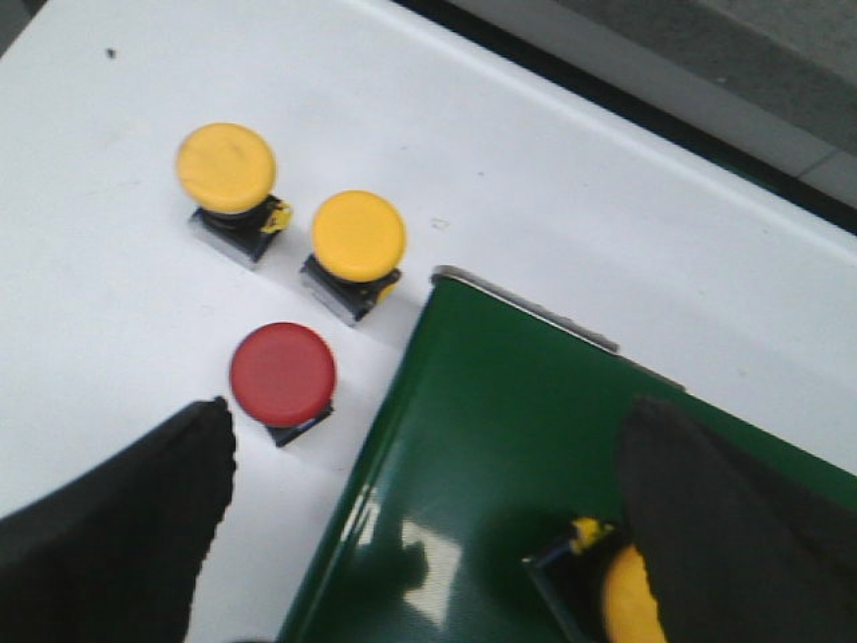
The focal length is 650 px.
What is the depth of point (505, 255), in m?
0.35
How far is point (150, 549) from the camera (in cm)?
8.7
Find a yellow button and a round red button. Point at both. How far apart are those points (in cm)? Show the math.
Yellow button: pixel (224, 164), depth ≈ 25.7 cm
Round red button: pixel (284, 369), depth ≈ 23.8 cm
Difference across the image ≈ 8.2 cm
Depth difference = 25.7 − 23.8 = 1.9 cm
Distance = √(difference across the image² + depth difference²) = √(8.2² + 1.9²) = 8.4 cm
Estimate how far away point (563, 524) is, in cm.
24.8
